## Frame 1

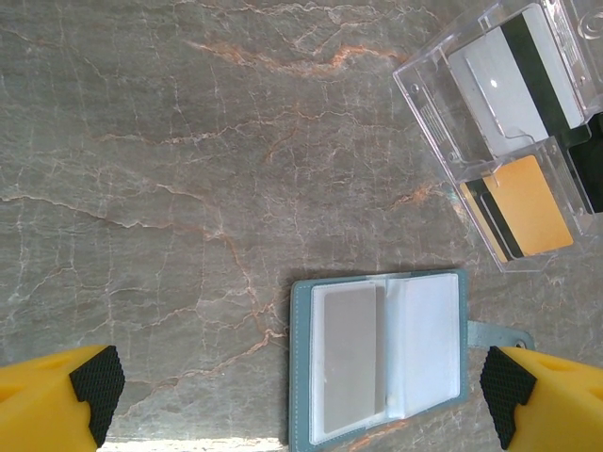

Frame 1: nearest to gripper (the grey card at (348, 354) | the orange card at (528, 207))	the grey card
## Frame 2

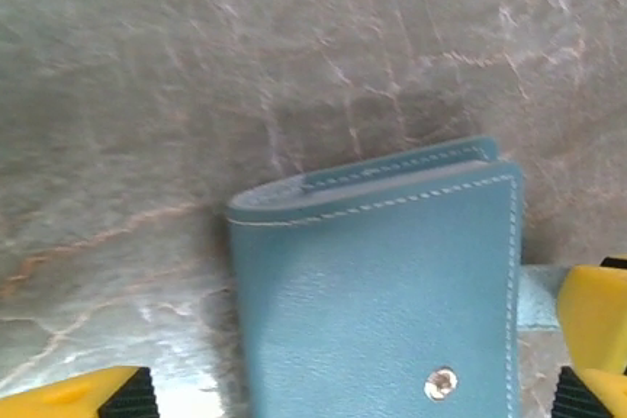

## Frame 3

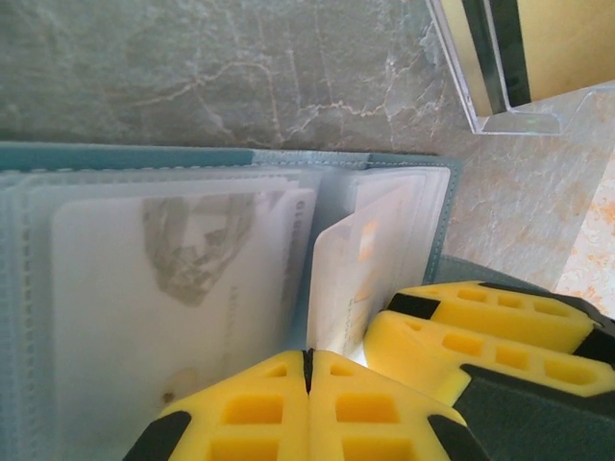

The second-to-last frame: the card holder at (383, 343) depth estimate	128 mm
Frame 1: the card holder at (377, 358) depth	244 mm
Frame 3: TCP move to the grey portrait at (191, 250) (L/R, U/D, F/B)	left by 22 mm, up by 38 mm, back by 7 mm
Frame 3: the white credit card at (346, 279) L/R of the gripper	right
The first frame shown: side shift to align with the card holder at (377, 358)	right by 50 mm
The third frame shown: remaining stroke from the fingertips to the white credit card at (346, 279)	19 mm
